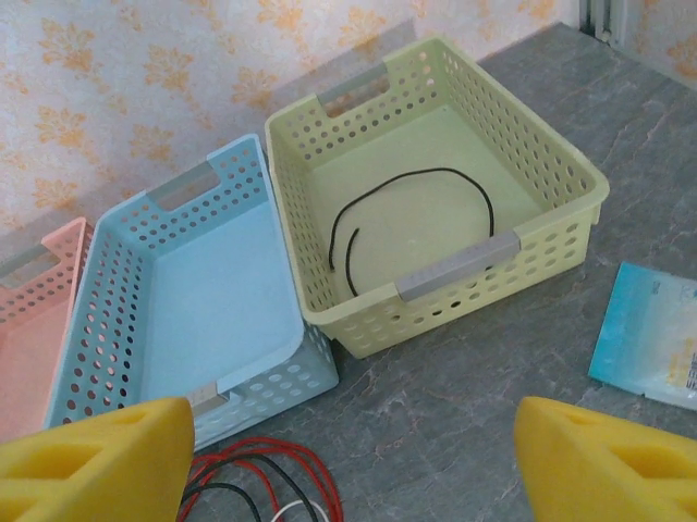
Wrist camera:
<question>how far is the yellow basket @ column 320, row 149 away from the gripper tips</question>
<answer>0.439 m</answer>
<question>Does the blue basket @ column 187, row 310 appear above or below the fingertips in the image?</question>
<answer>above</answer>
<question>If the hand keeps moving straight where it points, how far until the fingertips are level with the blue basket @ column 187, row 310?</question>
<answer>0.309 m</answer>
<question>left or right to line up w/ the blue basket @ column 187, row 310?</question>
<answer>left</answer>
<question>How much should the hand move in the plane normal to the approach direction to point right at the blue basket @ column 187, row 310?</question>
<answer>0.174 m left / 0.173 m down</answer>
